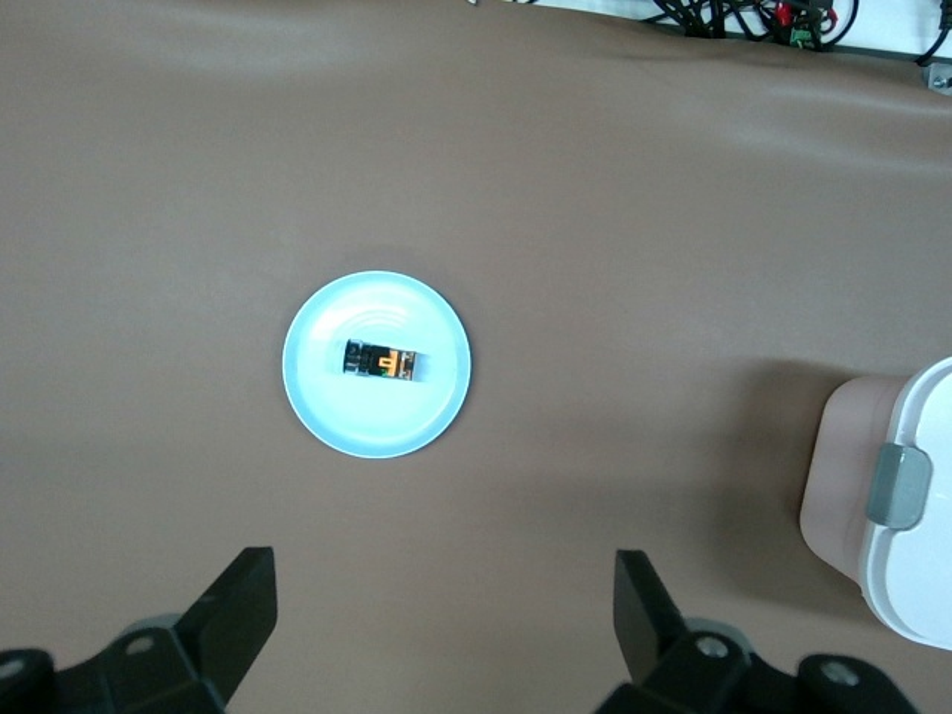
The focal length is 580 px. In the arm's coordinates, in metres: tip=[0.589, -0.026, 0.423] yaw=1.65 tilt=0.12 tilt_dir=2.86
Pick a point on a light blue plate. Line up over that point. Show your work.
Light blue plate: at (372, 417)
Spot straight below the gripper: (455, 432)
Error right in the picture: about -0.083 m
Error up in the picture: about 0.019 m
Picture right, in the arm's axes = (cos(yaw), sin(yaw)) = (cos(1.65), sin(1.65)) = (-0.079, 0.997)
Picture up, in the arm's axes = (-sin(yaw), cos(yaw)) = (-0.997, -0.079)
Move = error right * picture right + error up * picture up = -0.083 * (-0.079, 0.997) + 0.019 * (-0.997, -0.079) = (-0.012, -0.084) m
Target = tip + move = (0.589, -0.026) + (-0.012, -0.084) = (0.577, -0.110) m
Distance to move = sqrt((-0.012)^2 + (-0.084)^2) = 0.085 m
Already lined up (within 0.02 m)? 0.085 >= 0.02, so no
